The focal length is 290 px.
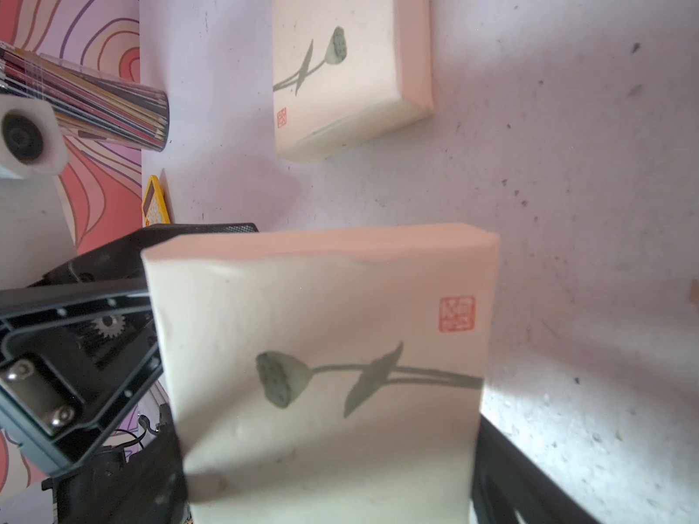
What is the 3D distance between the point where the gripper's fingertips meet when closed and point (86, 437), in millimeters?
101

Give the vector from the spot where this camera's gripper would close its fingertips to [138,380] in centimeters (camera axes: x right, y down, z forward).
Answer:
(-8.3, -0.4, 2.3)

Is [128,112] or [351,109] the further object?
[128,112]

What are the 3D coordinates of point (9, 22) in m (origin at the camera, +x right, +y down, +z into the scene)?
(-0.539, -0.354, 0.424)

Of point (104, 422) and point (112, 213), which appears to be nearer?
point (104, 422)

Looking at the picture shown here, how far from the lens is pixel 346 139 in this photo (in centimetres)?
16.5

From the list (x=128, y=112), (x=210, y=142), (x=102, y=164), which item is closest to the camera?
(x=210, y=142)

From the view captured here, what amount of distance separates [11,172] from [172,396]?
12.7cm

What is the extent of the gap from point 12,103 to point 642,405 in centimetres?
27.4

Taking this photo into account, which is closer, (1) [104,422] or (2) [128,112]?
(1) [104,422]

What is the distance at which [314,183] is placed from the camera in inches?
8.26

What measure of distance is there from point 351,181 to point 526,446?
0.508 ft

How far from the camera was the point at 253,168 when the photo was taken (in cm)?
26.0

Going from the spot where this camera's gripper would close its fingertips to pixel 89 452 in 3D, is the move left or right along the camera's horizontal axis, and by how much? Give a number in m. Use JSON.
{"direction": "left", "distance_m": 0.097}

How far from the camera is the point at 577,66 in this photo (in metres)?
0.11

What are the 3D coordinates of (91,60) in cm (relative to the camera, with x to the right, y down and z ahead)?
(-46.7, -34.0, 49.7)

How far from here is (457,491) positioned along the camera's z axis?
8.4 cm

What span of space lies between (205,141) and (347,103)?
0.840 feet

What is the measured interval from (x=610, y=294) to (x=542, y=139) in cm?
6.0

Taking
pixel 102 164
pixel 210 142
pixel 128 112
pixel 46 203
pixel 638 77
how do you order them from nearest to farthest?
pixel 638 77, pixel 46 203, pixel 210 142, pixel 128 112, pixel 102 164

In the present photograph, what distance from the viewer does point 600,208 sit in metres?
0.11

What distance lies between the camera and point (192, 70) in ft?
1.15

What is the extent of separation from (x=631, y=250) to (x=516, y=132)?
5.8 cm

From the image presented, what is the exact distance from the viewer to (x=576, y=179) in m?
0.12

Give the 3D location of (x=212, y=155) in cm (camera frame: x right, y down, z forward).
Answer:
(-15.5, -11.1, 31.8)

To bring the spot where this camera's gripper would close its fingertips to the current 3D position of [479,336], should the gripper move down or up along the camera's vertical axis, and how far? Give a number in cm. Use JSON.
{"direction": "up", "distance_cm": 3.2}

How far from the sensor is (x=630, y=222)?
0.11 metres
